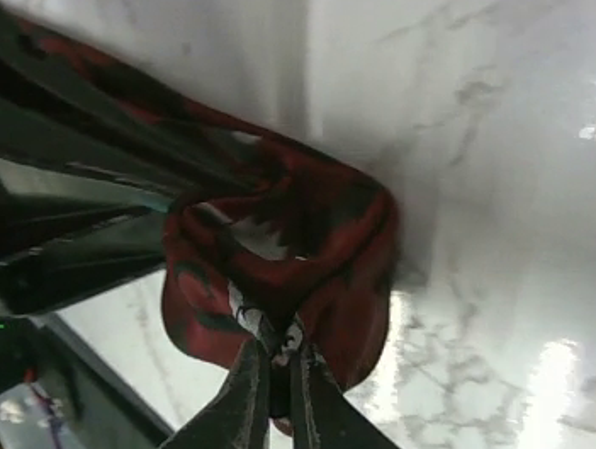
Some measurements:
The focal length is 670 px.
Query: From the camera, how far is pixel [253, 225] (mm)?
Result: Approximately 180 millimetres.
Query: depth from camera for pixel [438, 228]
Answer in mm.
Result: Approximately 168 millimetres.
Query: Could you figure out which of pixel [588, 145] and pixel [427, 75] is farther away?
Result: Pixel [427, 75].
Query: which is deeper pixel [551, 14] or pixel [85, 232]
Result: Pixel [85, 232].
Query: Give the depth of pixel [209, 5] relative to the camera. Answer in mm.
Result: Approximately 202 millimetres.
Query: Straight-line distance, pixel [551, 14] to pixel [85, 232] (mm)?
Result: Approximately 129 millimetres.
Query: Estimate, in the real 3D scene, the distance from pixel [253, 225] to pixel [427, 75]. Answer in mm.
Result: Approximately 60 millimetres.
